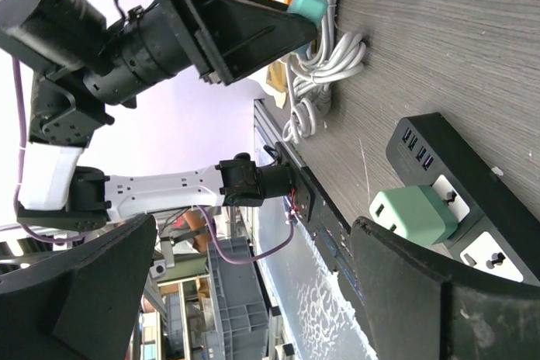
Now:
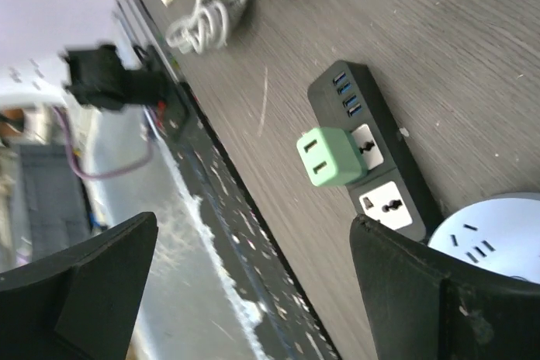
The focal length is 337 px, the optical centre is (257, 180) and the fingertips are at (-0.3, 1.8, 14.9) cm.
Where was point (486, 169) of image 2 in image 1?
out of view
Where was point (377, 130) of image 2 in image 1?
[454, 179]
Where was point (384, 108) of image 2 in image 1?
[468, 151]
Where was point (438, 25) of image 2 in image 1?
[492, 53]
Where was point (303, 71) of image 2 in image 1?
[388, 134]
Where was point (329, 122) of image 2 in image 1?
[410, 179]
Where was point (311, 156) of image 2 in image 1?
[382, 220]
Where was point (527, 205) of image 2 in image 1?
out of view
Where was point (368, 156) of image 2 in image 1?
[454, 207]
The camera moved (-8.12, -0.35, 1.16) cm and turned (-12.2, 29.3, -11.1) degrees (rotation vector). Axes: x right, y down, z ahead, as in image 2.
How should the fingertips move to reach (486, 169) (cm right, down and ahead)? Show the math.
Same point in image 1: out of view, so can't triangulate
Estimated depth ≈ 22.7 cm
Right of the camera ≈ 15.7 cm
Down from the camera ≈ -0.7 cm
Offset = (right, down, depth) − fingertips = (15.7, -0.7, 22.7) − (-0.3, 1.8, 14.9) = (16.0, -2.5, 7.8) cm
Between the fingers? no
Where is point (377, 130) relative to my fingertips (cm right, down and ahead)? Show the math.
Same point in image 1: (454, 179)
Lens distortion: small
Without the rotation = (454, 179) rotated by (12.2, -29.3, 11.1) degrees = (268, 128)
Shift in x = 268 − 377 = -109 px
Pixels from centre = 268 − 257 = 11 px
Depth = (focal length × move right − pixels from centre × move ahead) ÷ shift = (337 × (-8.12) − 11 × 1.16) ÷ (-109) = (-2736.44 − 12.76) ÷ (-109) = -2749.2 ÷ (-109) = 25.2 cm
Right of the camera = (x − centre x) × depth ÷ focal length = (377 − 257) × 25.2 ÷ 337 = 9.0 cm
Down from the camera = (y − centre y) × depth ÷ focal length = (130 − 180) × 25.2 ÷ 337 = -3.7 cm
Offset = (right, down, depth) − fingertips = (9.0, -3.7, 25.2) − (-0.3, 1.8, 14.9) = (9.3, -5.5, 10.3) cm
Between the fingers? no
